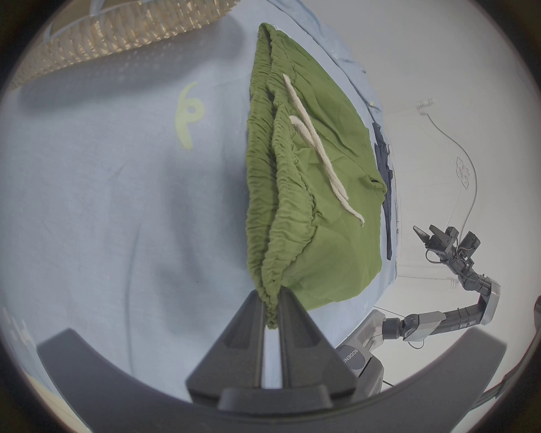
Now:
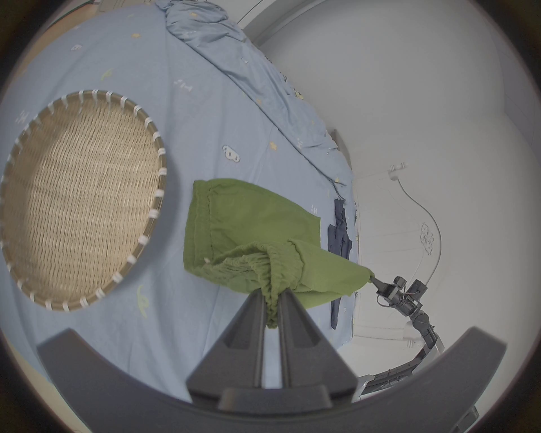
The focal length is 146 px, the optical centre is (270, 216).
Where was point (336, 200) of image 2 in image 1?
[373, 124]
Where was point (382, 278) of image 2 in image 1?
[423, 213]
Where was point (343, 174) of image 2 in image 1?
[376, 99]
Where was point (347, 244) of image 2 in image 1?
[388, 172]
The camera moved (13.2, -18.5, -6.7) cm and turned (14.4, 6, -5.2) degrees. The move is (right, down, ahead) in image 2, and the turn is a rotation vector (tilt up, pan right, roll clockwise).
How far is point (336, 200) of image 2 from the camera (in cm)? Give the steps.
Match in image 1: (373, 124)
Lens distortion: too large to triangulate
Estimated depth ≈ 83.1 cm
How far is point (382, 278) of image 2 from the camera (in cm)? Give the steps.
Match in image 1: (423, 213)
Lens distortion: too large to triangulate
Estimated depth ≈ 81.8 cm
